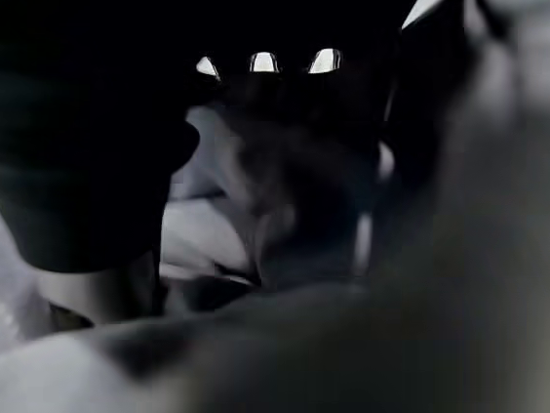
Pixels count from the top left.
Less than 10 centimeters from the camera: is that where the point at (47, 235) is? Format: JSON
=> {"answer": true}
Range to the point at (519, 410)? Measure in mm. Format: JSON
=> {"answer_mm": 87}
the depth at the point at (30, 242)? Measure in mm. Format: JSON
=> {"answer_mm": 69}
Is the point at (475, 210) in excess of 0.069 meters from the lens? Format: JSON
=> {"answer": true}
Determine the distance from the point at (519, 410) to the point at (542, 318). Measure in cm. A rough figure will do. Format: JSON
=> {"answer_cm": 3}
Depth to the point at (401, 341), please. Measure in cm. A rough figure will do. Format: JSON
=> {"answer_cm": 7}
